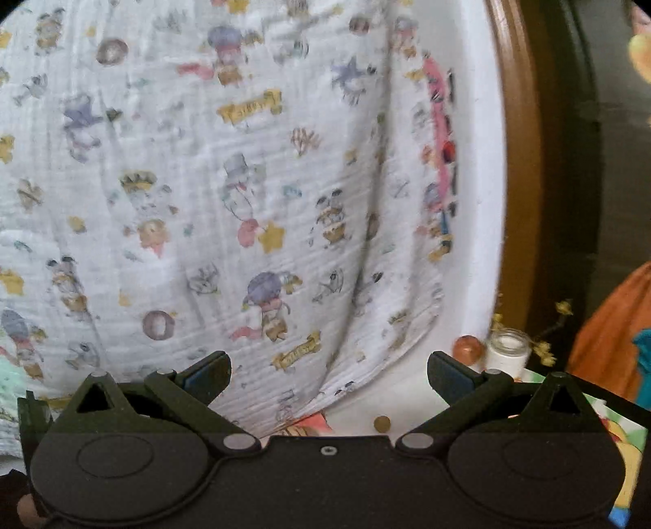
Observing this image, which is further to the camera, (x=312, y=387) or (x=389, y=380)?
(x=389, y=380)

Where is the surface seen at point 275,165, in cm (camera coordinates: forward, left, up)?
(29.7, 5.5, 12.0)

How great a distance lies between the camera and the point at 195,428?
0.191 feet

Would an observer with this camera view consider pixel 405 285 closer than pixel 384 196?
No

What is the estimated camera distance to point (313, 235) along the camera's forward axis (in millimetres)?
336

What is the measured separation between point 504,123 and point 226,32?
493mm

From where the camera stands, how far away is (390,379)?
21.04 inches

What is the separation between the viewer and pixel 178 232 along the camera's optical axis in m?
0.262

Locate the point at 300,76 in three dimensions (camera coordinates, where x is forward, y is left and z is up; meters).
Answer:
(0.284, 0.031, 0.227)

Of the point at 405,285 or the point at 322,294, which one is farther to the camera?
the point at 405,285

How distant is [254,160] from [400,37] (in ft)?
1.036

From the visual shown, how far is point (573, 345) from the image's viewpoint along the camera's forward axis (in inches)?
22.83

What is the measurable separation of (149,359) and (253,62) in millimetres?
336

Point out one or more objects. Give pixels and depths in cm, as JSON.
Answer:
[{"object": "patterned cloth", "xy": [228, 195], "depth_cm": 28.0}, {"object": "small brown fruit", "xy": [381, 424], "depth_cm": 42.3}, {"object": "orange-red fruit", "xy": [468, 347], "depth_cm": 55.5}]

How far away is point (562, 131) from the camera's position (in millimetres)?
471

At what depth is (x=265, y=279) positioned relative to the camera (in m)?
0.322

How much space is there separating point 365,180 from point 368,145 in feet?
0.146

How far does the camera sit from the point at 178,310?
0.278 meters
